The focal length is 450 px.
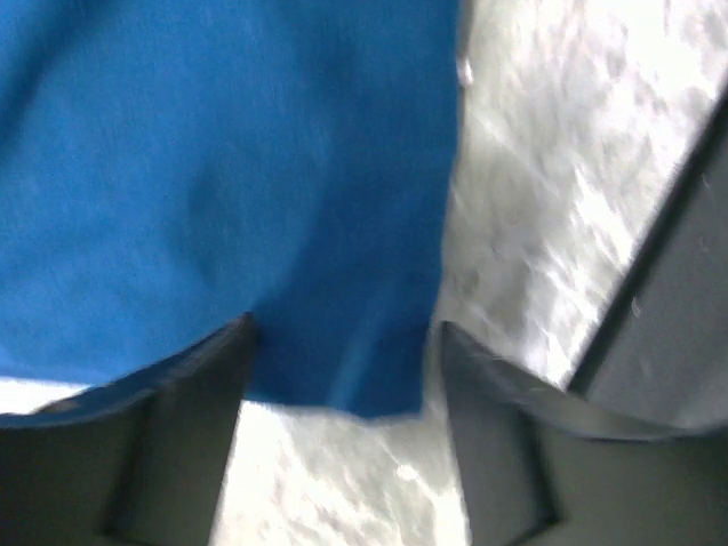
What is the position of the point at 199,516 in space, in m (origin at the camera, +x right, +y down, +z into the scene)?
(-0.038, 0.056, 0.101)

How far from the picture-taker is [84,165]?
0.485ft

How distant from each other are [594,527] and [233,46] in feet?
0.475

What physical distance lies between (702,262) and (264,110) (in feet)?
0.472

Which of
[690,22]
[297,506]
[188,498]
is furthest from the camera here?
[297,506]

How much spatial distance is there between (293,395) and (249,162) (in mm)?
82

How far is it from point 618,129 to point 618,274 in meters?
0.045

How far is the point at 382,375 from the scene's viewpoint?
0.156m

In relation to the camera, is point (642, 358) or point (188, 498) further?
point (642, 358)

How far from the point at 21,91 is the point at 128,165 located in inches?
1.51

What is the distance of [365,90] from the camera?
137mm

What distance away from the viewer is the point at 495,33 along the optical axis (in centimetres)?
13.9

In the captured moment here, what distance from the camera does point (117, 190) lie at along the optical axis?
0.487 ft

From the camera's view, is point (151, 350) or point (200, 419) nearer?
point (200, 419)

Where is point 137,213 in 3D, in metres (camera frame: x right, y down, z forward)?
(-0.075, -0.020, 0.148)

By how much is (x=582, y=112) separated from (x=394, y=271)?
0.077 m

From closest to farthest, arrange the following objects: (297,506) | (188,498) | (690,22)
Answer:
(188,498) < (690,22) < (297,506)

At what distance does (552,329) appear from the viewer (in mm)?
149

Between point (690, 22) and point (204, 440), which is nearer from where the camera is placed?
point (204, 440)

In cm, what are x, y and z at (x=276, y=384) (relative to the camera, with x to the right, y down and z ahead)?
(-3.1, 4.0, 15.9)

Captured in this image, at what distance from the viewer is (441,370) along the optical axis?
146 mm

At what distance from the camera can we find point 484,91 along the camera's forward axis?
14.1cm

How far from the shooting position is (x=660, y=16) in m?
0.131
